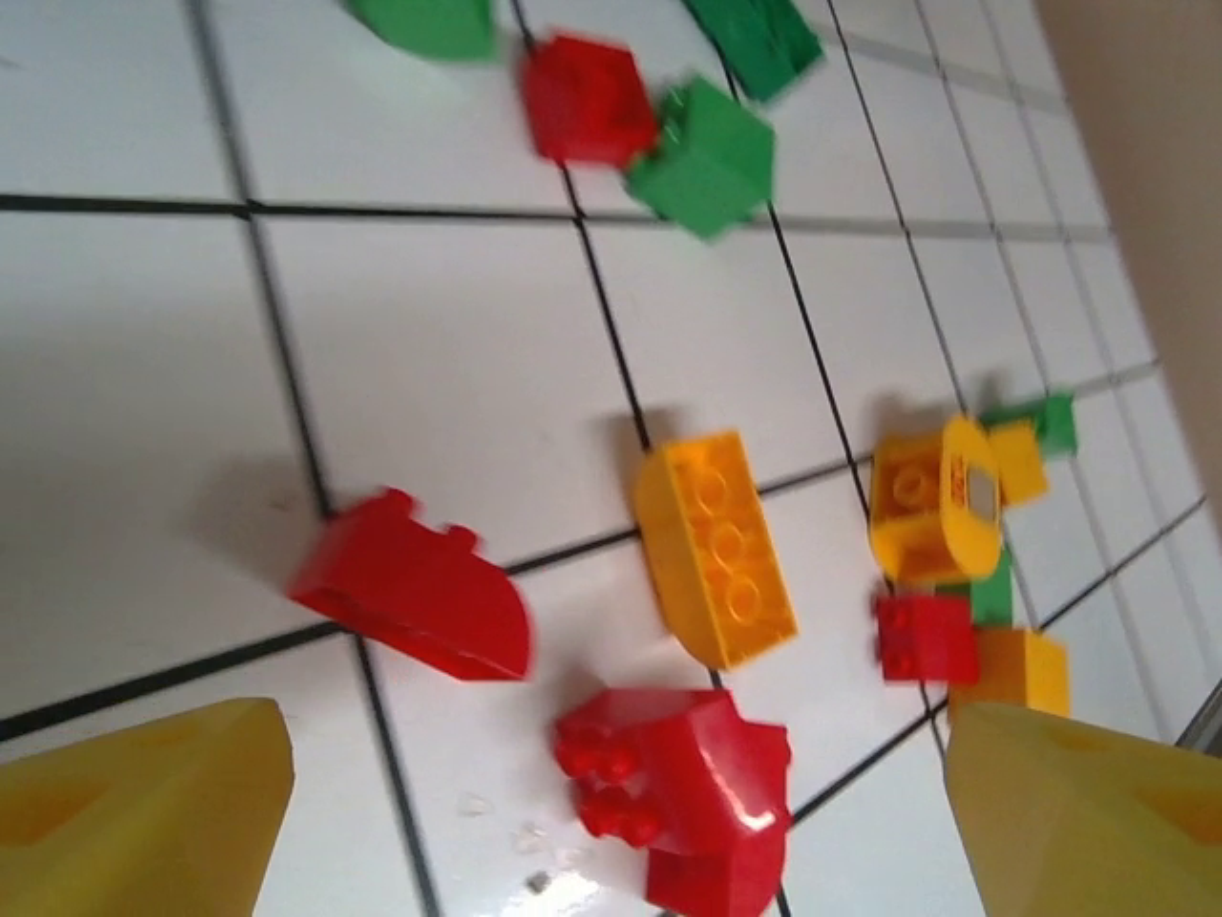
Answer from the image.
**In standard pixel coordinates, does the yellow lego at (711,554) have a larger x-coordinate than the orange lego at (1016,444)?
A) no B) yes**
A)

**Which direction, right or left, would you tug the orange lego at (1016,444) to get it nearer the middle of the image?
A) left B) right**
A)

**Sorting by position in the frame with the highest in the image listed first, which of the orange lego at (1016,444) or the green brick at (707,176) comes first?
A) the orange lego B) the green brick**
B)

